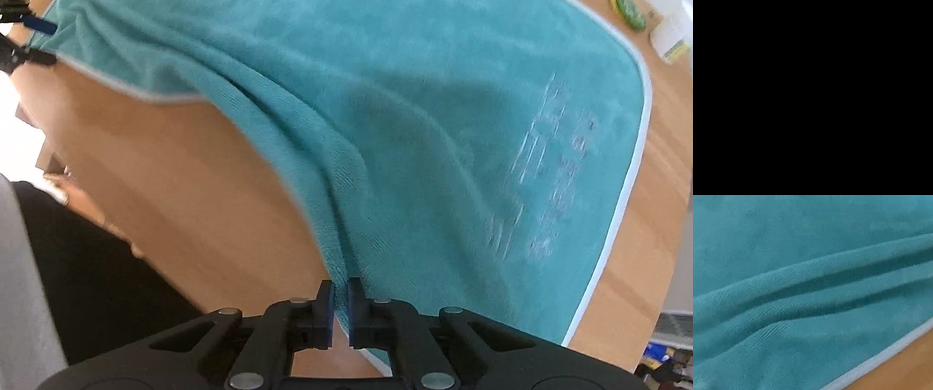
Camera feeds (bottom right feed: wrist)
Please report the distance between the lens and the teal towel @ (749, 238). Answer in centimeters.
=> 20.0cm.
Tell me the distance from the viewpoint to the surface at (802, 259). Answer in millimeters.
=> 197mm.
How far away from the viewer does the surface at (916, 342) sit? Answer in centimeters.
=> 19.0cm.
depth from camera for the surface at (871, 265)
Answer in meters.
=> 0.202m.
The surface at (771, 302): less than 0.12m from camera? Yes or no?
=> No.
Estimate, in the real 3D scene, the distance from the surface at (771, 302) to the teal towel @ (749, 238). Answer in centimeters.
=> 5.8cm.
